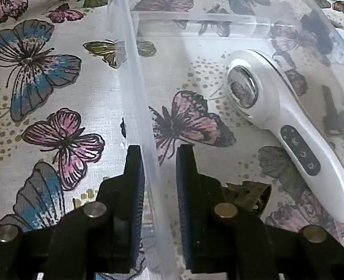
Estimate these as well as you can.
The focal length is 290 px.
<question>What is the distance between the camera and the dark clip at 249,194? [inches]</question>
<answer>6.7 inches</answer>
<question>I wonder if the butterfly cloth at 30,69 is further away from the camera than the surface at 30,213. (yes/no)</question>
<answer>yes</answer>
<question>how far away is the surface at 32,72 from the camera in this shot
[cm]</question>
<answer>19.2 centimetres</answer>
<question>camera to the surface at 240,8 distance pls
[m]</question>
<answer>0.244 metres</answer>
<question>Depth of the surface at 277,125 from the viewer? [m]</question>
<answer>0.191 metres</answer>
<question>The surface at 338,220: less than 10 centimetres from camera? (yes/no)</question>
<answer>no</answer>
